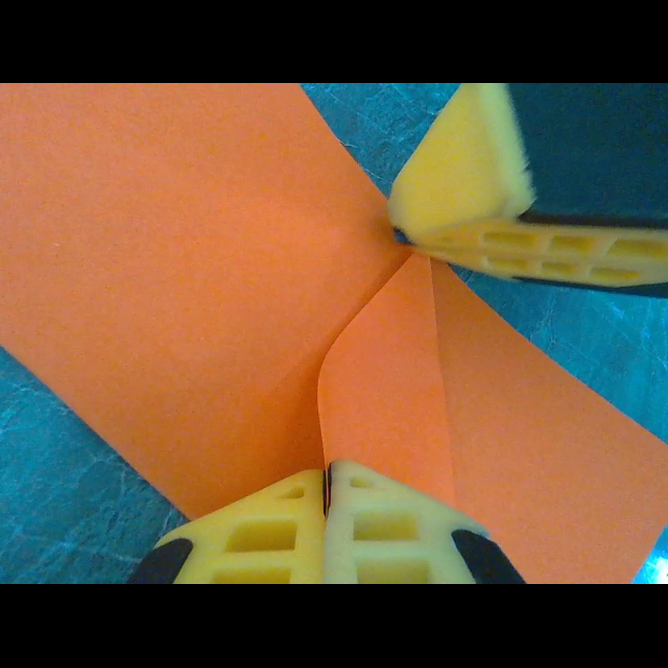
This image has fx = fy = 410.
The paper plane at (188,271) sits 93 millimeters from the camera.
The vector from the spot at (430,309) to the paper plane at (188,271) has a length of 65 millimeters.
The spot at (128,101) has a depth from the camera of 96 millimeters.
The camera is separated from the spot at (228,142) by 103 millimeters.
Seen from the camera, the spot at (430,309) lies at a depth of 116 millimeters.
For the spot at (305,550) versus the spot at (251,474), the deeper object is the spot at (251,474).
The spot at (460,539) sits 60 millimeters from the camera.
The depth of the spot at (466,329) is 120 millimeters.
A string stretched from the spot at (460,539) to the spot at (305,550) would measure 23 millimeters.
